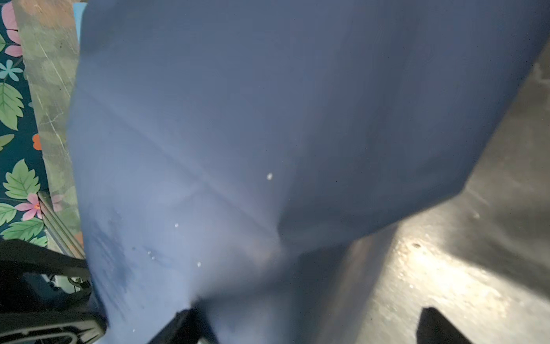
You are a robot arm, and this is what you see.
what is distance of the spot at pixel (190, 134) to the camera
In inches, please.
2.8in.

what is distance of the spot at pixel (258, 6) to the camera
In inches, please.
2.5in.

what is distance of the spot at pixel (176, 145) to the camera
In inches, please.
3.0in.

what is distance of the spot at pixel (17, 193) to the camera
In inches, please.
23.5in.

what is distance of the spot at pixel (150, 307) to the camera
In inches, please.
4.8in.

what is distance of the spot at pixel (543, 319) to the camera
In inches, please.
3.4in.

